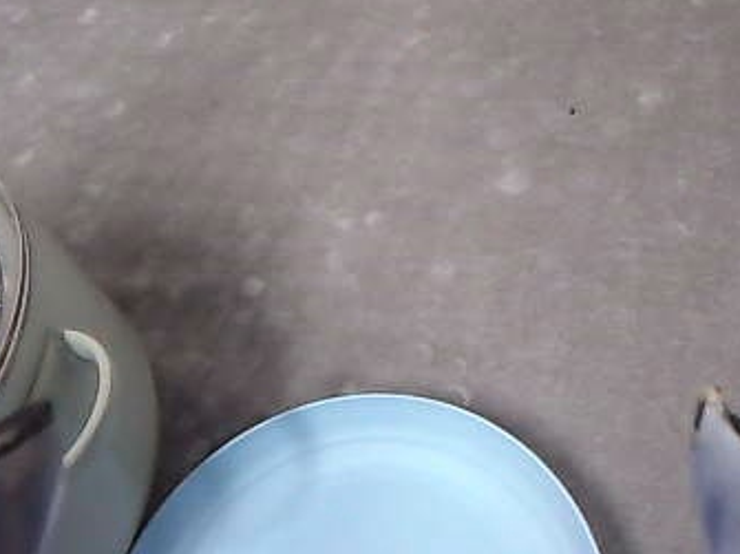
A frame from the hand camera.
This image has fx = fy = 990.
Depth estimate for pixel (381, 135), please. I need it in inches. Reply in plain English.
Looks like 22.0 inches.

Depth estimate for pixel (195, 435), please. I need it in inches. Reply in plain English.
Looks like 18.5 inches.

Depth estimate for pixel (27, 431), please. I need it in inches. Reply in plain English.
Looks like 4.6 inches.

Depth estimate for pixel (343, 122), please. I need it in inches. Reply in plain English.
Looks like 22.5 inches.

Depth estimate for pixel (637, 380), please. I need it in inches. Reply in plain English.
Looks like 16.9 inches.

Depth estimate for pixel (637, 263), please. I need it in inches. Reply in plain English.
Looks like 18.2 inches.

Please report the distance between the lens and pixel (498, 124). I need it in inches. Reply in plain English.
Depth: 21.3 inches.

